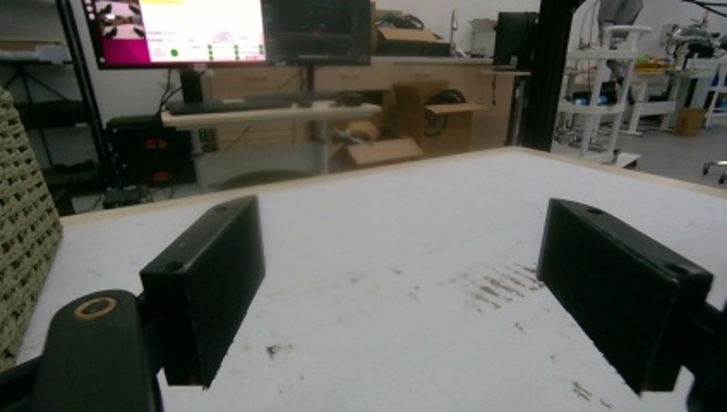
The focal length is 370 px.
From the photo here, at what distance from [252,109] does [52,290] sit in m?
1.245

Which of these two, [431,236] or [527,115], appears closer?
[431,236]

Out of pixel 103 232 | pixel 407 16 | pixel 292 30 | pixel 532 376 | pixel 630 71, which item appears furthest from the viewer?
pixel 407 16

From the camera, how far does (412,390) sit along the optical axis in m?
0.165

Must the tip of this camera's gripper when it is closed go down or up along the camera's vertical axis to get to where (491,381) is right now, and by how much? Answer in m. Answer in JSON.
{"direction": "down", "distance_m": 0.072}

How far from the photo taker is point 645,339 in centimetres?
6.9

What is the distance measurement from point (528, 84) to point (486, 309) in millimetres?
1327

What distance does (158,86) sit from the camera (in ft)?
8.854

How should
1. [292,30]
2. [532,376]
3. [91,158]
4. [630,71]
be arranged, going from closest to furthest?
1. [532,376]
2. [292,30]
3. [630,71]
4. [91,158]

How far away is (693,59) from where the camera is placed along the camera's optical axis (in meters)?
4.320

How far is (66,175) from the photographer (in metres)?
2.320

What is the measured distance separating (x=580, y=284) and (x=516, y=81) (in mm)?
3467

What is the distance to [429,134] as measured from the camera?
2.620 meters

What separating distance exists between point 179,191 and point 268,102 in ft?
4.457

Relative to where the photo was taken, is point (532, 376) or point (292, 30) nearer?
point (532, 376)

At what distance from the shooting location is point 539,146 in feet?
4.471

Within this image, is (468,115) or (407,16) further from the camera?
(407,16)

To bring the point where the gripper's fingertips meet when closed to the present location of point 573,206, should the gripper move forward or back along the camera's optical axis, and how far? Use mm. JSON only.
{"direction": "back", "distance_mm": 20}

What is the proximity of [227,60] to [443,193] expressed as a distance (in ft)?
4.602

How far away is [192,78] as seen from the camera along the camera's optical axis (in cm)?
155.7

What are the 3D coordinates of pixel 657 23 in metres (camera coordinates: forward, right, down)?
(4.196, 3.330, -2.084)

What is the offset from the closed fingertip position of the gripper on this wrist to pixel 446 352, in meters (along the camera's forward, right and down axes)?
(0.072, 0.032, 0.065)

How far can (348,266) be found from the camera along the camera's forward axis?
0.266 metres

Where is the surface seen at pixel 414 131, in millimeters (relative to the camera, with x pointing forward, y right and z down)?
(2647, 354, -535)

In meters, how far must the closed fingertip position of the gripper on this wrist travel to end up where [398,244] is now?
0.187

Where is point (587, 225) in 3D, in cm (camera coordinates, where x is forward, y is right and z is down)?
(8.6, 5.2, 0.4)
